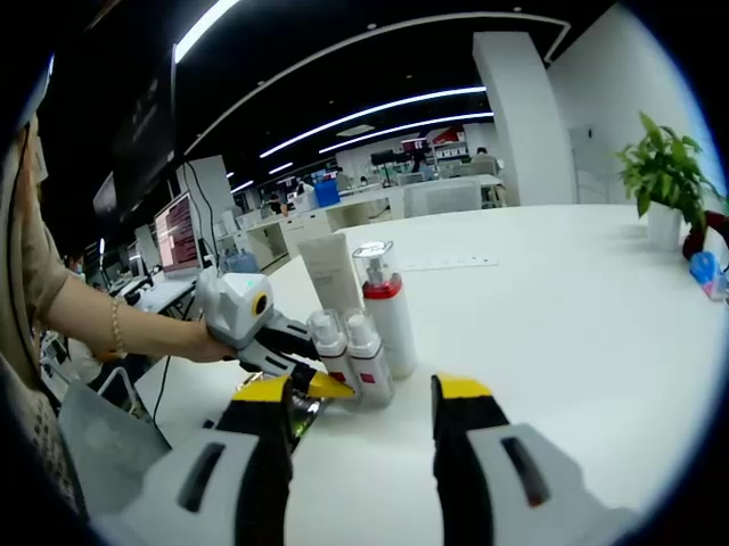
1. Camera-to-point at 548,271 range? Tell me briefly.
About 0.380 m from the camera.
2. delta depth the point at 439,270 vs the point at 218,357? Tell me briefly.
Estimated 0.290 m.
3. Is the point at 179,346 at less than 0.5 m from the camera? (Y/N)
Y
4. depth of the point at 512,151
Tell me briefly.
Roughly 1.906 m.
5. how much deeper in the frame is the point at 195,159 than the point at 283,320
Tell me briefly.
The point at 195,159 sits 3.162 m further back.
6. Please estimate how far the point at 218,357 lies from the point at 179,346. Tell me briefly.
That's roughly 0.055 m.
